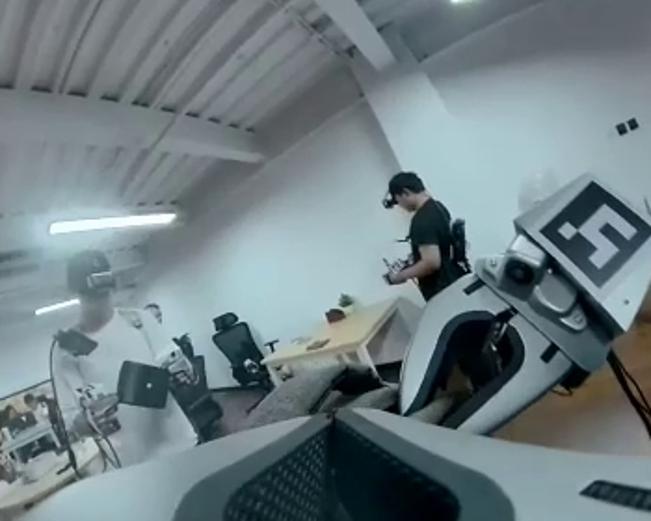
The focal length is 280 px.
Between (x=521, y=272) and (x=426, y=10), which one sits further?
(x=426, y=10)

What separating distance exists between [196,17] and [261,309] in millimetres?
2930

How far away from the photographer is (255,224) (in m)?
3.16

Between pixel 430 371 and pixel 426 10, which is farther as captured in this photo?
pixel 426 10

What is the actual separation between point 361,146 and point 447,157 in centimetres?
82.8

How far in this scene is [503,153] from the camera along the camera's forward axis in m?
1.97

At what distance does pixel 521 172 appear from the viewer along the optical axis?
1.93 m

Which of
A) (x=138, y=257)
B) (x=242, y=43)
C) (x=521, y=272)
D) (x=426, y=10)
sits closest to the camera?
(x=521, y=272)

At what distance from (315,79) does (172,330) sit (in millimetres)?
4154

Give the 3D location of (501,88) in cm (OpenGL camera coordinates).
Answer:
(143.2, 142.4, -186.7)

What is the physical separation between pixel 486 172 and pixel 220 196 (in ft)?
9.43

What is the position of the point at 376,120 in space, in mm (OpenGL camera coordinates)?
(471, 1312, -2436)

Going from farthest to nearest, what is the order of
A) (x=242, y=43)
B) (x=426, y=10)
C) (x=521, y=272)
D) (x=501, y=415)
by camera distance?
1. (x=426, y=10)
2. (x=242, y=43)
3. (x=521, y=272)
4. (x=501, y=415)

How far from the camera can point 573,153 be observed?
1716 mm

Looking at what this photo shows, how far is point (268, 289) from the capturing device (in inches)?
128.74

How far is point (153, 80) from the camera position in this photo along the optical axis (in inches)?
64.56

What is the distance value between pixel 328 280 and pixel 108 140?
2.29 meters

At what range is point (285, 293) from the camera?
10.438 feet

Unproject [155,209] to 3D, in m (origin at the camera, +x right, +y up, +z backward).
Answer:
(-2.254, 0.683, -3.386)

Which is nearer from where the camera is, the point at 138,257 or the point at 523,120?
the point at 523,120

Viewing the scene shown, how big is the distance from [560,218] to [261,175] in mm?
3139

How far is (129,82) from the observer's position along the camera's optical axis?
1533 millimetres

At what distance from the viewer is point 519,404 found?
0.417 feet
